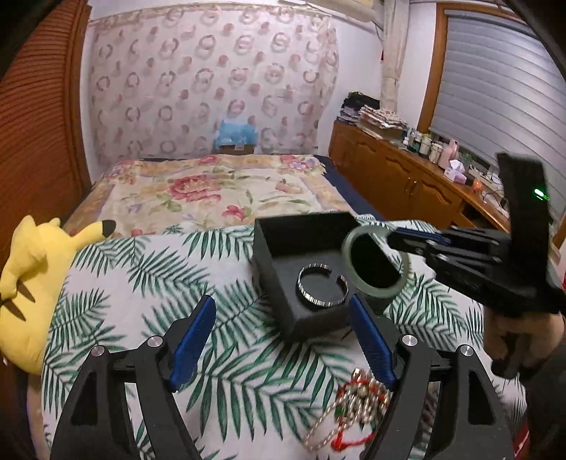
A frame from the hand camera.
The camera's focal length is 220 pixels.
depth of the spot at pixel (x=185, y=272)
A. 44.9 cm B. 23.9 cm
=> B
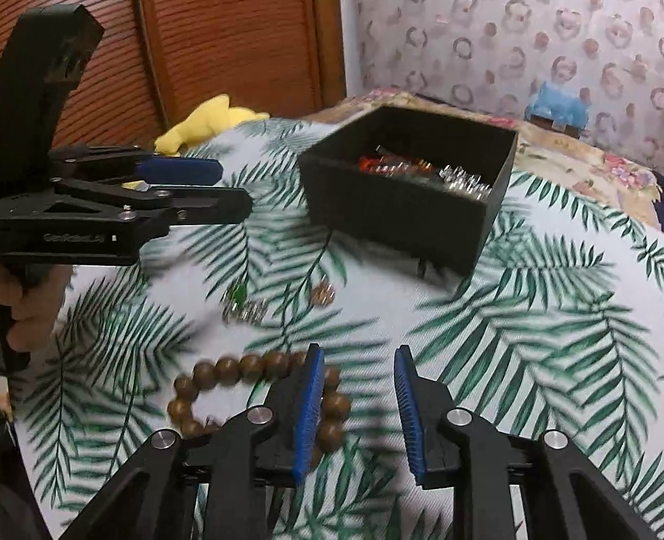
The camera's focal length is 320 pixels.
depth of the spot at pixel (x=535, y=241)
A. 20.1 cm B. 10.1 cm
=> A
